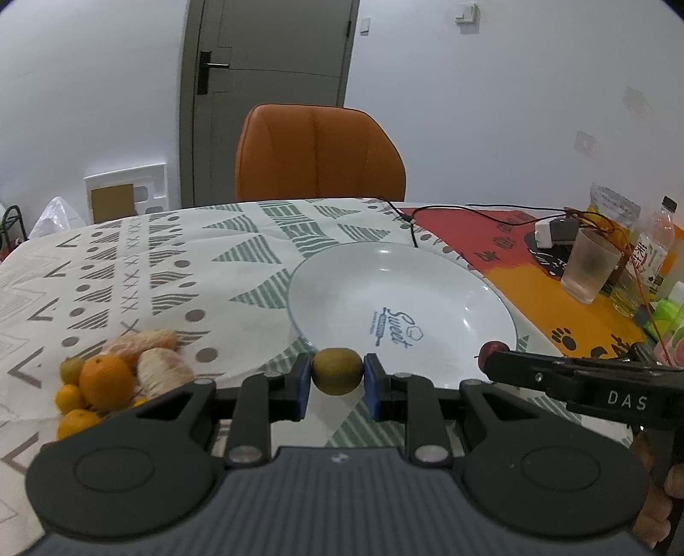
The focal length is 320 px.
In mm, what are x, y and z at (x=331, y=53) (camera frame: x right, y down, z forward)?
(-42, -1237, 1364)

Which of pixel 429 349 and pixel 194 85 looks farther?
pixel 194 85

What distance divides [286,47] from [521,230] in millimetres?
1422

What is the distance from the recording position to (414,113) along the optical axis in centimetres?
112.9

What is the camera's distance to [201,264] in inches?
12.91

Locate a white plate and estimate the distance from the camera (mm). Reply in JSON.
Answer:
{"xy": [428, 278], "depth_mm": 330}

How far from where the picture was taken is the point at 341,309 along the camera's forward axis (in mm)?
290

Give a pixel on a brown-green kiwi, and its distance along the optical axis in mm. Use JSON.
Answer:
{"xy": [337, 370], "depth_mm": 132}

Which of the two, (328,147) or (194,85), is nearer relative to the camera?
(328,147)

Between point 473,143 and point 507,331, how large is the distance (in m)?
0.890

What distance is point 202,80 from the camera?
1184mm

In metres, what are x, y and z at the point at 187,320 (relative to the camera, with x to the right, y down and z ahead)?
(-0.133, 0.030, 0.256)

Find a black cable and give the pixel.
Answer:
(449, 207)

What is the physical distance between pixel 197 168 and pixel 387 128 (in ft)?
3.113

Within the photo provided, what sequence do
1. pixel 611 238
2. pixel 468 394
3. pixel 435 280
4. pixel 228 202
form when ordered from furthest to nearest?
1. pixel 228 202
2. pixel 611 238
3. pixel 435 280
4. pixel 468 394

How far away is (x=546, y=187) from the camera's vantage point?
716mm

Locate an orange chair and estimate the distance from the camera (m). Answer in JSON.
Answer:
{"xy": [319, 154], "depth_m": 0.769}

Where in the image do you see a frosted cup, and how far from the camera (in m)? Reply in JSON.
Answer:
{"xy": [592, 265], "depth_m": 0.365}

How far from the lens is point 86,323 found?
0.222 meters

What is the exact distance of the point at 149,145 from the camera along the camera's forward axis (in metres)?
1.243

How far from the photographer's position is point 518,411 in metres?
0.074

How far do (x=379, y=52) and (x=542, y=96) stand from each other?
89.8 centimetres
